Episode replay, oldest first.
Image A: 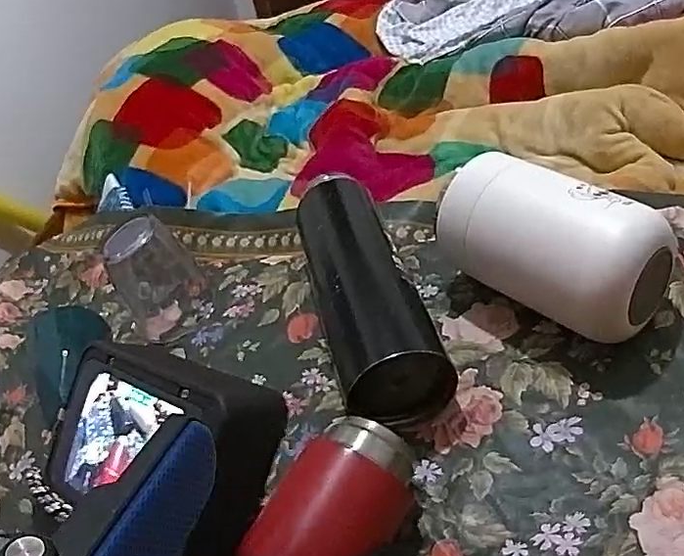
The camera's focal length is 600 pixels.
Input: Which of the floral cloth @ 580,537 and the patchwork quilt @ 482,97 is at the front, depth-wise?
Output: the floral cloth
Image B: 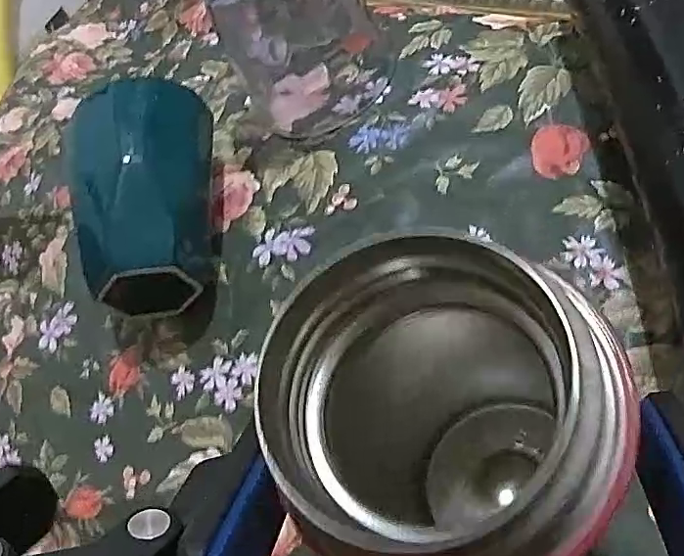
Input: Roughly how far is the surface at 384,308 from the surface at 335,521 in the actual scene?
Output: about 3.0 cm
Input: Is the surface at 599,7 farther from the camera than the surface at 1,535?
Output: yes
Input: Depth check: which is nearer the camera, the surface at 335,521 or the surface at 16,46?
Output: the surface at 335,521
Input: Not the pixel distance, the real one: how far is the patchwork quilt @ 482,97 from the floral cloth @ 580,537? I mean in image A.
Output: about 65.9 cm
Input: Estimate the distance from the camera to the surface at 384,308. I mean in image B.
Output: about 8.5 cm
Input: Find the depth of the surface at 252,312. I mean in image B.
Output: about 24.2 cm
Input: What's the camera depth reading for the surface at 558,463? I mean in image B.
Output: about 6.4 cm
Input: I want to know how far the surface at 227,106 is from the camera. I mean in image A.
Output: about 90.9 cm
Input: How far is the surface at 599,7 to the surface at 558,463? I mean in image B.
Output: about 18.9 cm
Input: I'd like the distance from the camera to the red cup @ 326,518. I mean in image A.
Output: about 25.2 cm
